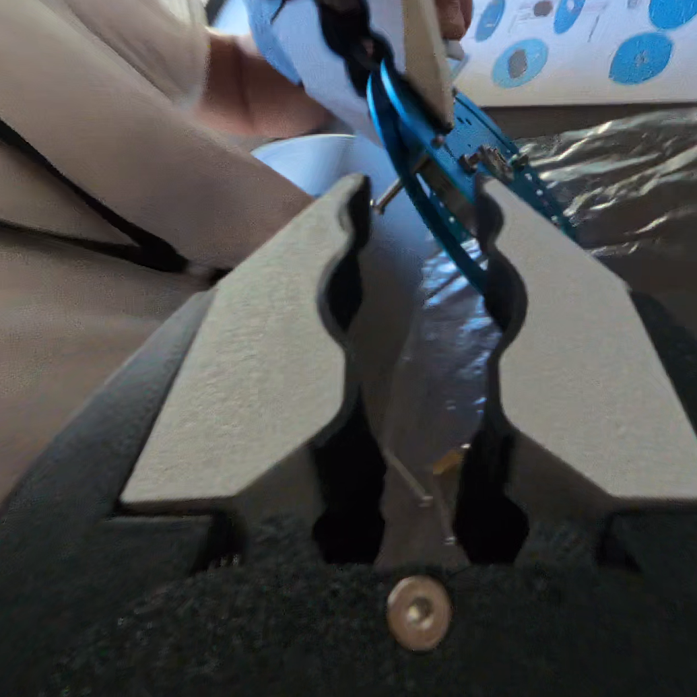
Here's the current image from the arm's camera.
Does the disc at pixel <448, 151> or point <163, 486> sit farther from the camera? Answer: The disc at pixel <448, 151>.
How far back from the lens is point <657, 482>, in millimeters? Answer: 64 millimeters.
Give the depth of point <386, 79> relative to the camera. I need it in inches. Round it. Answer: 7 inches.
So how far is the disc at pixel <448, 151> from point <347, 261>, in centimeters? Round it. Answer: 10 centimeters.
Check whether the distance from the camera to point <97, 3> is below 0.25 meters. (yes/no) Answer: No.
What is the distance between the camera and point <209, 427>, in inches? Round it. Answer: 3 inches.
